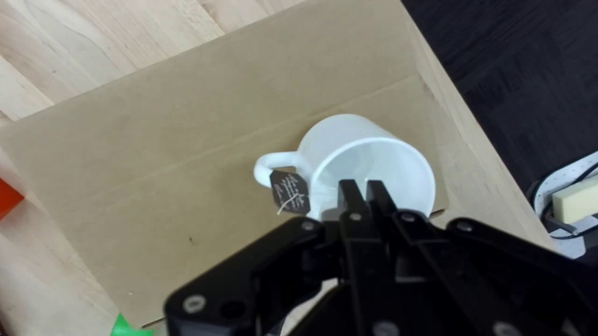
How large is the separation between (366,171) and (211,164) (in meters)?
0.126

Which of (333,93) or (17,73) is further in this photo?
(17,73)

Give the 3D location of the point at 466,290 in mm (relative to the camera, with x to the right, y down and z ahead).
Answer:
(40, 30, 84)

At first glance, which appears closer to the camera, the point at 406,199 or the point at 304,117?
the point at 406,199

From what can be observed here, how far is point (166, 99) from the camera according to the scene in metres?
0.260

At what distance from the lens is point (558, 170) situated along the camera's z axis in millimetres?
1398

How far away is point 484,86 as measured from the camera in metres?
1.284

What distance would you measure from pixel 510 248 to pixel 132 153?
0.259 meters

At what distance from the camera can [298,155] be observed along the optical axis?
25.7 centimetres

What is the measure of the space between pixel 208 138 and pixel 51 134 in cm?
11.6

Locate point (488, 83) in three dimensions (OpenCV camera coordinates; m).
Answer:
(0.700, -0.319, 1.283)

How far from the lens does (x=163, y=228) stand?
293mm

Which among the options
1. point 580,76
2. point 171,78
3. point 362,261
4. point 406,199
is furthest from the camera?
point 580,76

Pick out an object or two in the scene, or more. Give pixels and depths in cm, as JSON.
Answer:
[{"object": "links", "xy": [238, 279], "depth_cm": 9.3}]

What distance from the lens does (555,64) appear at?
1.279m

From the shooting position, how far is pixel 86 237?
288 millimetres

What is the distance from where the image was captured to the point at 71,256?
1.253 ft

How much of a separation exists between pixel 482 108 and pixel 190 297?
1.447m
